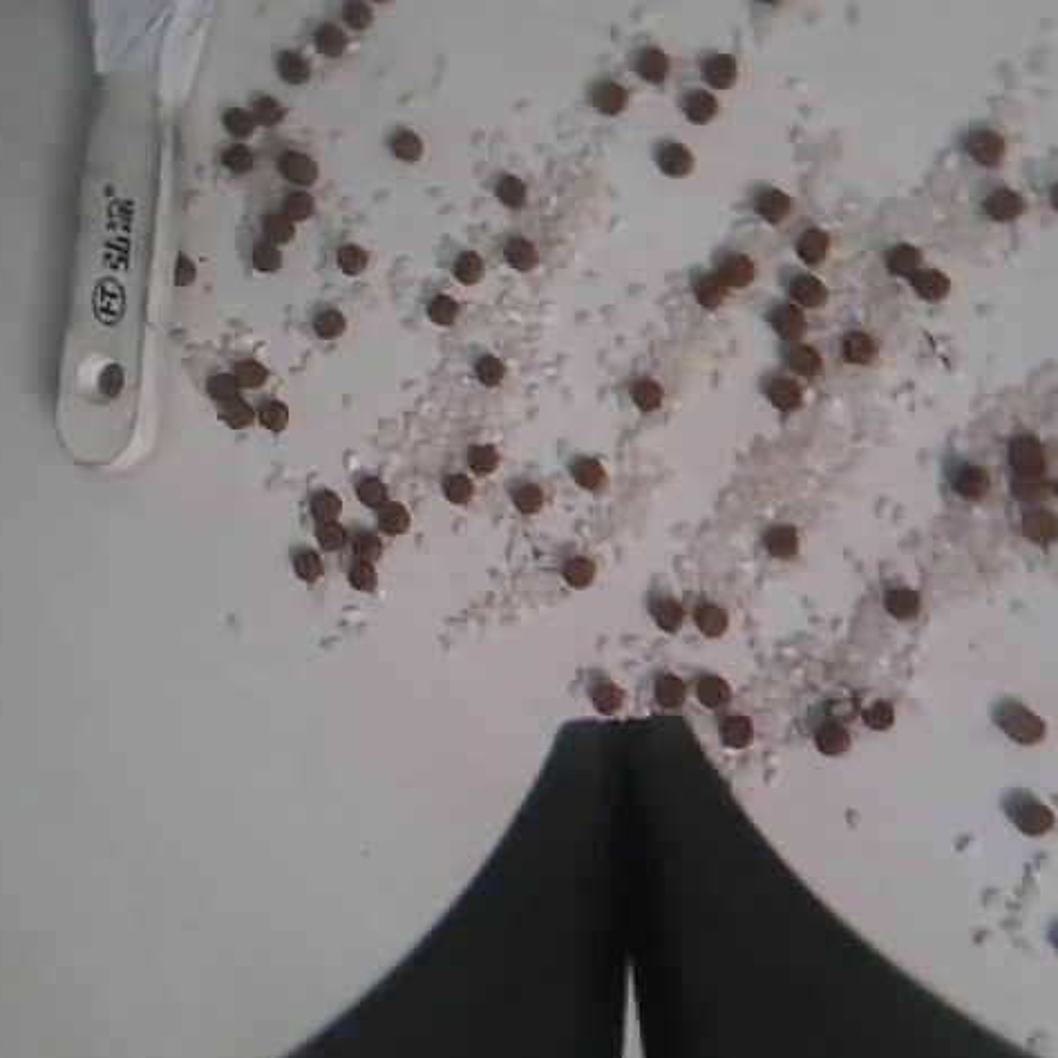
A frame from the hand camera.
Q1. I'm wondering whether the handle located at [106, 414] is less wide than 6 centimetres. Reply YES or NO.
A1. YES

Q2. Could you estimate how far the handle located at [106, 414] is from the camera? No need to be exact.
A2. about 0.28 metres

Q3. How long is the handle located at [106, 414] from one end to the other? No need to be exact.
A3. about 0.10 metres

